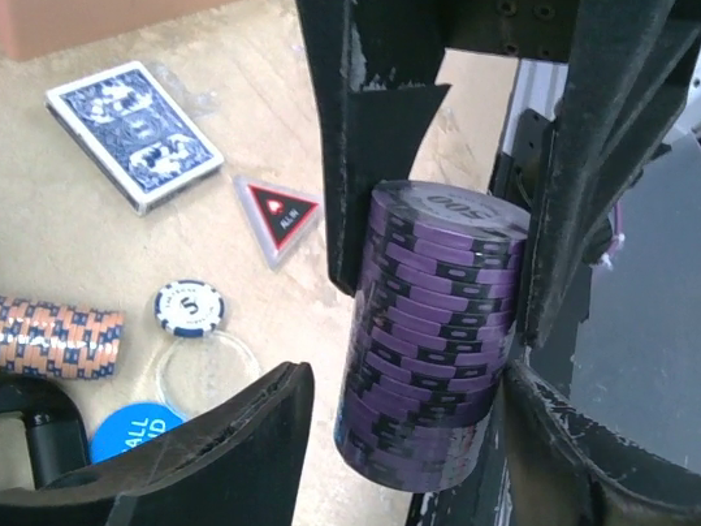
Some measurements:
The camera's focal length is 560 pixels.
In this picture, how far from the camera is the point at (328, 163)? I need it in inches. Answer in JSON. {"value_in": 5.1}
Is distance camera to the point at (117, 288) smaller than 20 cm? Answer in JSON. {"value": false}
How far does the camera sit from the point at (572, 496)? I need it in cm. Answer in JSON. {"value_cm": 7.1}
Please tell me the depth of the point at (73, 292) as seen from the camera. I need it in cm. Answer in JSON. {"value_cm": 35.1}
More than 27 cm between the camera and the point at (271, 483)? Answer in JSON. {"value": false}
